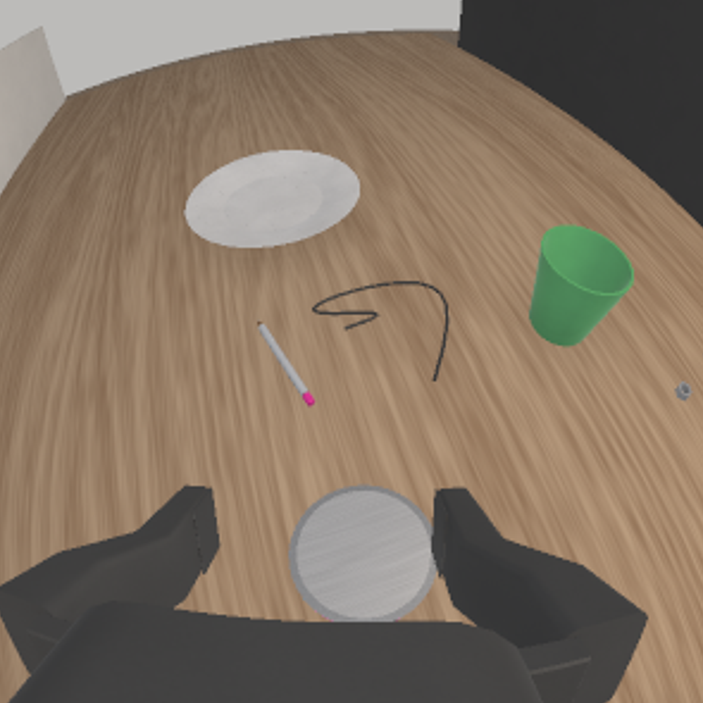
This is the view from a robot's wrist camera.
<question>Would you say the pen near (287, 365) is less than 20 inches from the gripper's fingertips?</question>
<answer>yes</answer>
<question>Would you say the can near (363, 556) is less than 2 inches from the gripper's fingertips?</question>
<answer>no</answer>
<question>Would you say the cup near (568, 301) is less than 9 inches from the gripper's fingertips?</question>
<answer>no</answer>
